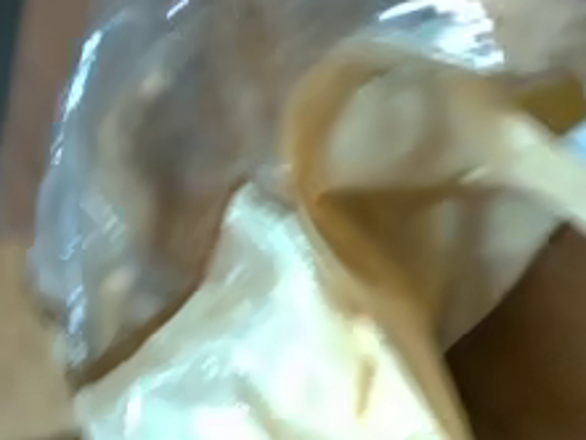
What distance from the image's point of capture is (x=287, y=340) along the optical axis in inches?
4.43

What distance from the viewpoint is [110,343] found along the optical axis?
0.414 feet

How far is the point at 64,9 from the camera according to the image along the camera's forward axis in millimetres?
301

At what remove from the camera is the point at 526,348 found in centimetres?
12.9

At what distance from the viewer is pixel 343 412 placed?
11.0cm

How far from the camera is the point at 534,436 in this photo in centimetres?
12.6

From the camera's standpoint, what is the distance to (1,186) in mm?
356
